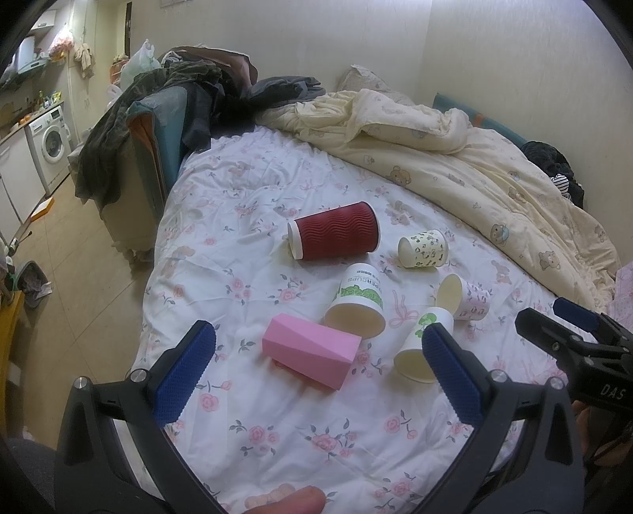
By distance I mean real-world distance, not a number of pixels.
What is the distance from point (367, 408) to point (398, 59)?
6.457ft

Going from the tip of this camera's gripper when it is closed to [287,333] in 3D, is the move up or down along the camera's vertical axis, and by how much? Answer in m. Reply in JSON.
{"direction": "down", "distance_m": 0.045}

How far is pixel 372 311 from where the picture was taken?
0.831ft

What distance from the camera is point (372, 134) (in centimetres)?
56.8

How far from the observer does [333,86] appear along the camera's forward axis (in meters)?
1.38

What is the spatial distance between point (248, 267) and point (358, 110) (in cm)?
52.1

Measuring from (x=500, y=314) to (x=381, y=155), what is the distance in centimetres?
46.0

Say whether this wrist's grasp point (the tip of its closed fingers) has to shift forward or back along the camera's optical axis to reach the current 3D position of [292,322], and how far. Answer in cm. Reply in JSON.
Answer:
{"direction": "forward", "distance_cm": 11.6}

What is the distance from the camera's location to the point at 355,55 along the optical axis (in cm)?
123.2

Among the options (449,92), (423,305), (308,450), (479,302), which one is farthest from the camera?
(449,92)

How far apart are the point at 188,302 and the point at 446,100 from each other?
1700mm

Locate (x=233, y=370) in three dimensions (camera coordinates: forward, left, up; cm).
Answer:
(23.6, 9.4, -13.0)

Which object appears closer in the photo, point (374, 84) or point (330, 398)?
point (330, 398)

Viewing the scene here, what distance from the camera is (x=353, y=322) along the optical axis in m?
0.27

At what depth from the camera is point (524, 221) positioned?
447mm

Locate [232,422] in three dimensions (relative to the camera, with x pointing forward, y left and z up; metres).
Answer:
(0.185, 0.083, -0.164)

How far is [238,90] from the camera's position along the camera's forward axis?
86.7 centimetres

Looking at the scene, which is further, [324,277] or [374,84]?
[374,84]

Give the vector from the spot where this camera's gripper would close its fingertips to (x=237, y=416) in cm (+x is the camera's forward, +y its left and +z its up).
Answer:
(6.0, 8.0, -12.6)

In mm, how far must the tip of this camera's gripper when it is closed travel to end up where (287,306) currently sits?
187

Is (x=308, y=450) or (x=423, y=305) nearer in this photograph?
(x=308, y=450)

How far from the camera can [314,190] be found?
52.1 cm

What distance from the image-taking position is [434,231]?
386 millimetres

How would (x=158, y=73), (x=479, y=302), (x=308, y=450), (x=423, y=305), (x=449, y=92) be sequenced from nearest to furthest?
(x=308, y=450), (x=479, y=302), (x=423, y=305), (x=158, y=73), (x=449, y=92)

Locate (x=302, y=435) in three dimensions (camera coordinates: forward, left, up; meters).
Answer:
(0.197, 0.016, -0.184)

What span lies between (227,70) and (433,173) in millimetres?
1002

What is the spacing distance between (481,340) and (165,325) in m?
0.44
